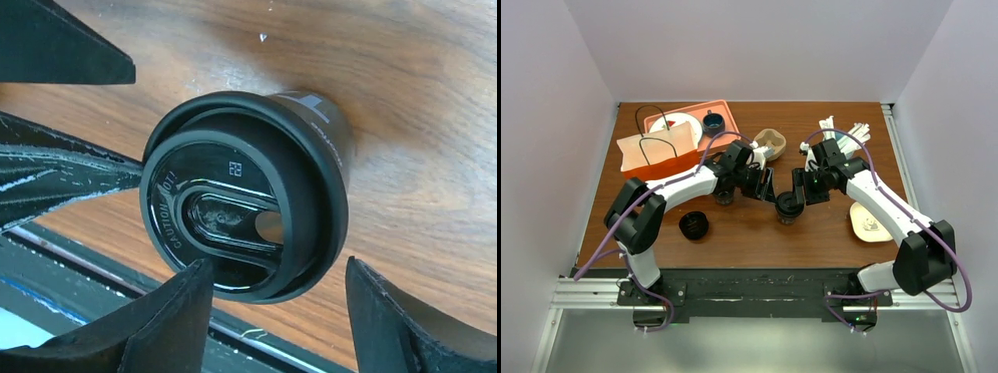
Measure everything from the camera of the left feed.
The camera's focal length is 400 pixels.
Is the spot at pixel (88, 167) more in the foreground than the spot at pixel (159, 297)? Return a boolean.
=> false
Distance from camera: which is greater, the lid located at (238, 209) or the spot at pixel (450, 114)?
=> the spot at pixel (450, 114)
How far is the spot at pixel (309, 238) from where the picture was taken?
=> 136 millimetres
From this vantage point, how far off is the spot at pixel (384, 199)?
=> 234 millimetres
Calculate the distance from the spot at pixel (88, 167) to the lid located at (238, 209).
=> 55 millimetres
From the spot at pixel (159, 297), how far is the spot at pixel (228, 328)?
=> 263 millimetres
Which object has the greater depth, the spot at pixel (164, 351) or the spot at pixel (228, 328)?
=> the spot at pixel (228, 328)
